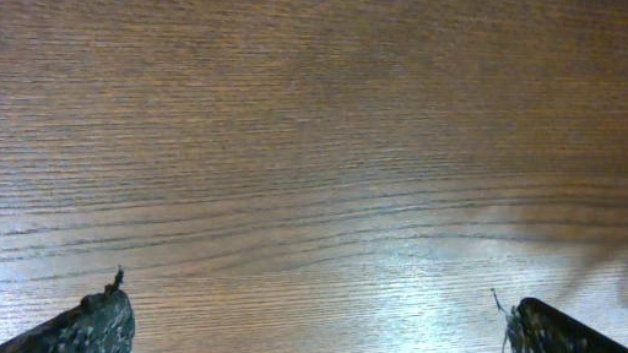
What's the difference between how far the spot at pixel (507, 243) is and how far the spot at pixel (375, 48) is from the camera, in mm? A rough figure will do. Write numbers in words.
forty-seven millimetres
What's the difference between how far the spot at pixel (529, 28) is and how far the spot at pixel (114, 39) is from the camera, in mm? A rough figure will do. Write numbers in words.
twenty-two millimetres
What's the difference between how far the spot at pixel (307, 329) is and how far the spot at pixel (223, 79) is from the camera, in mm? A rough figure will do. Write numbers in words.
fifty millimetres
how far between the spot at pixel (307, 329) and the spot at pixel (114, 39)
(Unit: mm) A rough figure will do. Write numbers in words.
one hundred forty-five millimetres
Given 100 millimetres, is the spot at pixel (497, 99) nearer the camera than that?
no
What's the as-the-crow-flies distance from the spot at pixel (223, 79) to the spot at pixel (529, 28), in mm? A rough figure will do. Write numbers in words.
one hundred twenty millimetres
